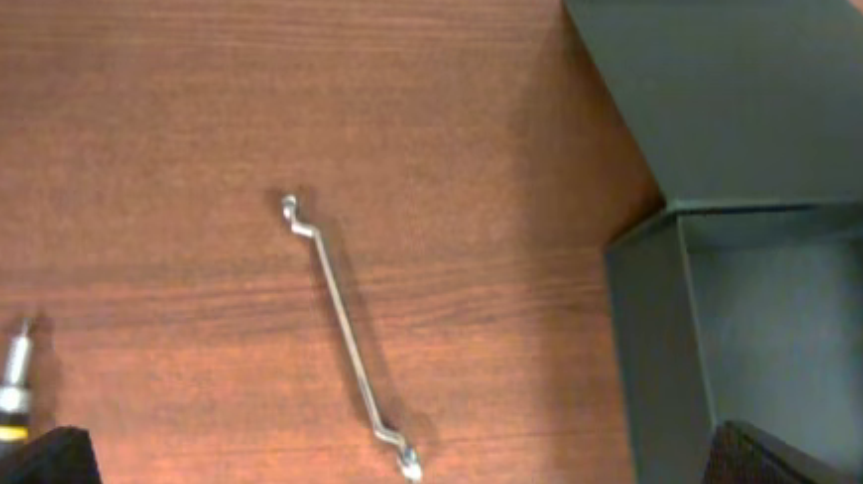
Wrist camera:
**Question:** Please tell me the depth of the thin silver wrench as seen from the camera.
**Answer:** approx. 0.324 m

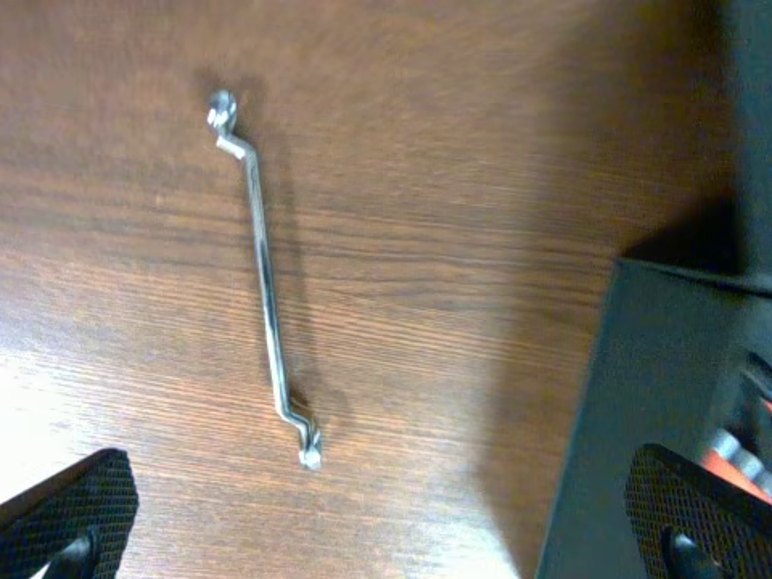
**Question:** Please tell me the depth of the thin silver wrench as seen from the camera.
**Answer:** approx. 0.205 m

